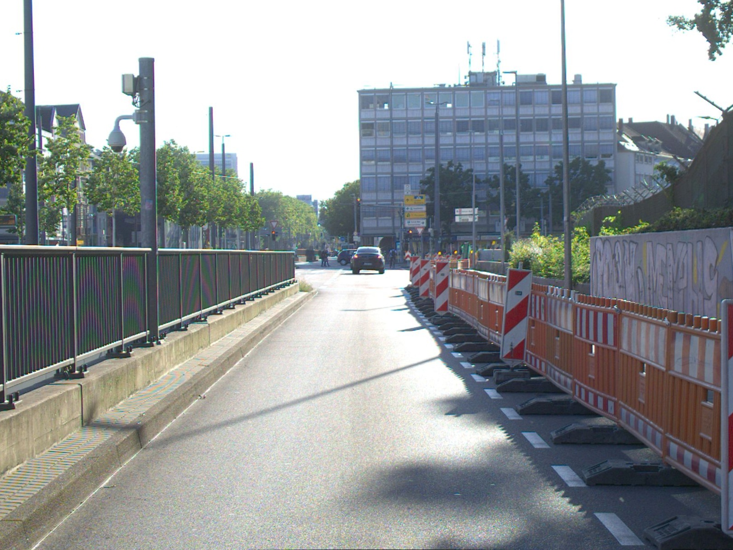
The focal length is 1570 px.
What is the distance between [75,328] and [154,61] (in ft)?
17.9

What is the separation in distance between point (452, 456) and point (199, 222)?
215 ft

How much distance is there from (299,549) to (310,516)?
3.40 feet

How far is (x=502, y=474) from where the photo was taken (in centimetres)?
1057

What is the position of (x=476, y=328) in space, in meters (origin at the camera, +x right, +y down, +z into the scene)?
(1.92, 0.94, 27.41)

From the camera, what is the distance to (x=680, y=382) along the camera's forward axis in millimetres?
10216

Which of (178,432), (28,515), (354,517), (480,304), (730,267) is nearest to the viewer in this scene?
(28,515)

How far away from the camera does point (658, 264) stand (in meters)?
25.8

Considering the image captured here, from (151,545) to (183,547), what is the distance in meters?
0.16

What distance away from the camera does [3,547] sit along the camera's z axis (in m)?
7.16

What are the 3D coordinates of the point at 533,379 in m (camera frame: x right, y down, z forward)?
(1.85, 1.15, 17.29)

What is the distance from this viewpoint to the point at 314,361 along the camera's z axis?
813 inches

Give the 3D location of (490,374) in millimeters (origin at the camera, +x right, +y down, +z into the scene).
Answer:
(1476, 1169, 18636)

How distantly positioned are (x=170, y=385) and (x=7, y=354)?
570 centimetres

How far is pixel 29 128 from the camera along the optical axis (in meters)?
36.5

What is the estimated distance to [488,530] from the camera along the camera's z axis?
28.0 feet

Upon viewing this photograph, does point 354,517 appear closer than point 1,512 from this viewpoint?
No

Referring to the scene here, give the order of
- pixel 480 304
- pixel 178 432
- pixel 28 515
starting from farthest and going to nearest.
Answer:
1. pixel 480 304
2. pixel 178 432
3. pixel 28 515

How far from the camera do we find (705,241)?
22.0 metres

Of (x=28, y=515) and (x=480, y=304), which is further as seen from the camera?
(x=480, y=304)

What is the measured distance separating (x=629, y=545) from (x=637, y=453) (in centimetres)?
367

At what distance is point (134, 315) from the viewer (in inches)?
583

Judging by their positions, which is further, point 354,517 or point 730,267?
point 730,267
